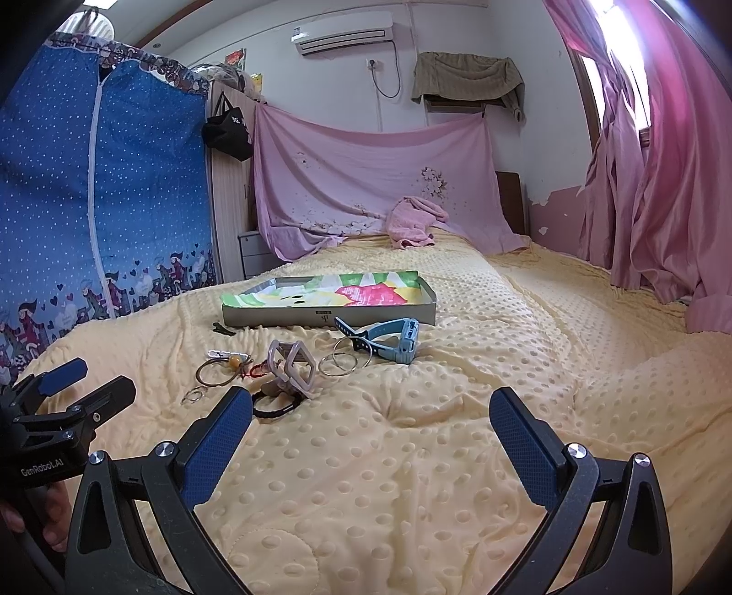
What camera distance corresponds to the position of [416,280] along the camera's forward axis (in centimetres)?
61.6

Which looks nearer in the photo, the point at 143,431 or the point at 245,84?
the point at 143,431

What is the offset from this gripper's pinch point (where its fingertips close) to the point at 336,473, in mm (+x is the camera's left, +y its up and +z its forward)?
(22, -77, 41)

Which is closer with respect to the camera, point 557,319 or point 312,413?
point 312,413

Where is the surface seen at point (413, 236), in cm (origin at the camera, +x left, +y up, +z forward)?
(-21.9, 34.8, 130.6)

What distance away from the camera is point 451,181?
1704 mm

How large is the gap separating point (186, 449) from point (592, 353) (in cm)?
55.9

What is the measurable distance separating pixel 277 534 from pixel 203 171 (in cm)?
157.6

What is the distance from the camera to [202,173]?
1157mm

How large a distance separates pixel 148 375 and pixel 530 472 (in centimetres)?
39.0

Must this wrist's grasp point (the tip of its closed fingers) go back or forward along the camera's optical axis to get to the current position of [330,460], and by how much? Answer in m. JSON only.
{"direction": "forward", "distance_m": 0.049}

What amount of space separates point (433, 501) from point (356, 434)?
8.3 centimetres

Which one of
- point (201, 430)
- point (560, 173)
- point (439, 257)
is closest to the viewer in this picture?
point (201, 430)

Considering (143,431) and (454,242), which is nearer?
(143,431)

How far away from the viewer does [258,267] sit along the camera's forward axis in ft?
5.438

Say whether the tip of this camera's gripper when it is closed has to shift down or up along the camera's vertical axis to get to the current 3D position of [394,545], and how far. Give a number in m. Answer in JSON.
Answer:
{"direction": "down", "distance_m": 0.091}

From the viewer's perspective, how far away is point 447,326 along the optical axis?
16.13 inches

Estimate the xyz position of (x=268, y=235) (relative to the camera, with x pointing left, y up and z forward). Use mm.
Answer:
(592, 442, 1565)

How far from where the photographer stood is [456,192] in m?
1.708

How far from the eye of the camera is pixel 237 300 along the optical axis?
0.478m

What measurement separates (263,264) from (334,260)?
75.3cm

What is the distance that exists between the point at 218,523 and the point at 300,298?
0.484 metres

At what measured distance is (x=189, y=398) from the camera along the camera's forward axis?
10.18 inches

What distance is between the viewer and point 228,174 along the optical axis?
1.446m

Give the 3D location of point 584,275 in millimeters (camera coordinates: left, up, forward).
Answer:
(-823, 129, 831)

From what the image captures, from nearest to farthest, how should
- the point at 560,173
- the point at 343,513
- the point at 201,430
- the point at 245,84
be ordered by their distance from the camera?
1. the point at 201,430
2. the point at 343,513
3. the point at 560,173
4. the point at 245,84

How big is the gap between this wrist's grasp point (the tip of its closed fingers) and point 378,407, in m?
0.122
